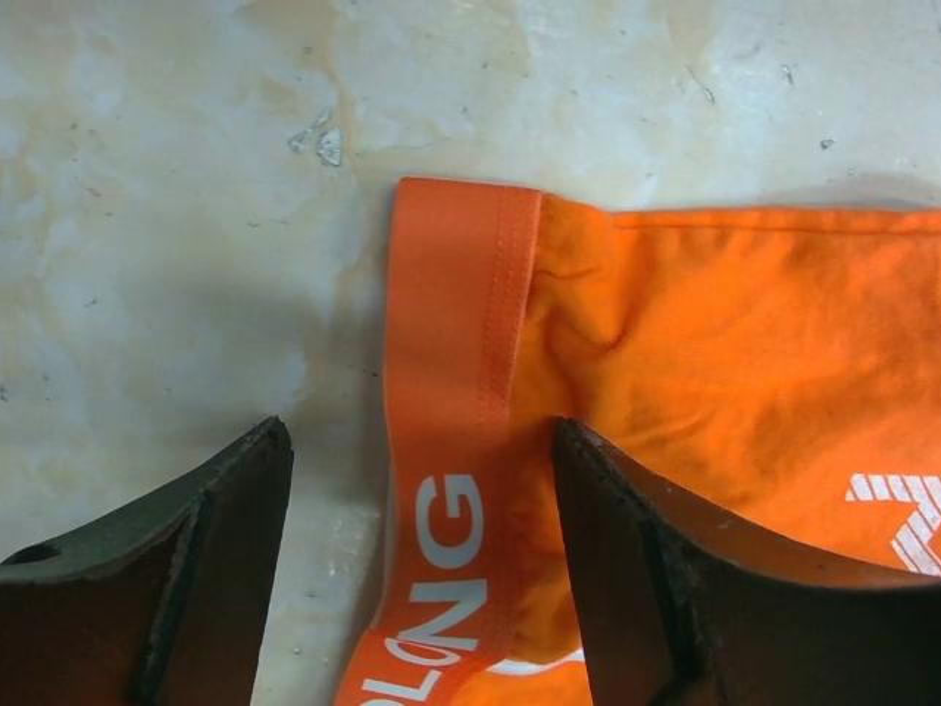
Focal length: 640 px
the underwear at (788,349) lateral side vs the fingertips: Right.
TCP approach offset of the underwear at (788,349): 1.0 cm.
